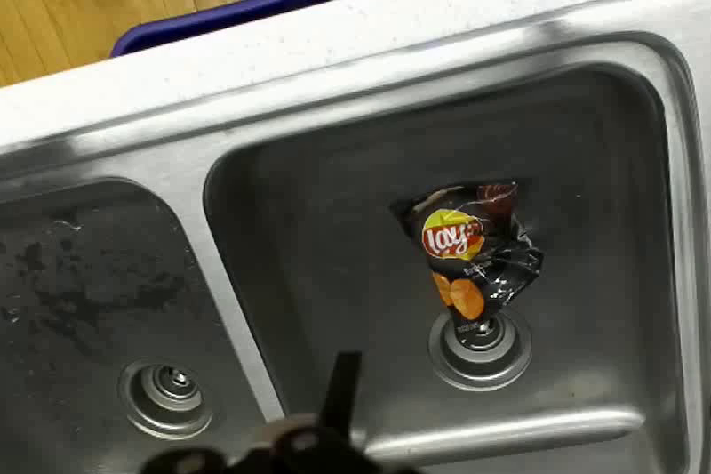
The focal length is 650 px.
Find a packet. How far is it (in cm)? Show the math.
Pixel: (465, 227)
Edges: (449, 187), (509, 302)
Size in pixels = √((509 - 449)² + (302 - 187)²) = 130 px
Actual size ≈ 12.4 cm
Depth = focal length · actual size / size in pixels = 650 · 12.4 / 130 = 62.0 cm
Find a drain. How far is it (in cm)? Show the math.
Pixel: (480, 362)
Edges: (429, 352), (531, 350)
Size in pixels = √((531 - 429)² + (352 - 350)²) = 102 px
Actual size ≈ 11.1 cm
Depth = focal length · actual size / size in pixels = 650 · 11.1 / 102 = 70.7 cm
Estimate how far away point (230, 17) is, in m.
0.781
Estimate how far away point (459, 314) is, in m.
0.664
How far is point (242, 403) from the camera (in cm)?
77.4
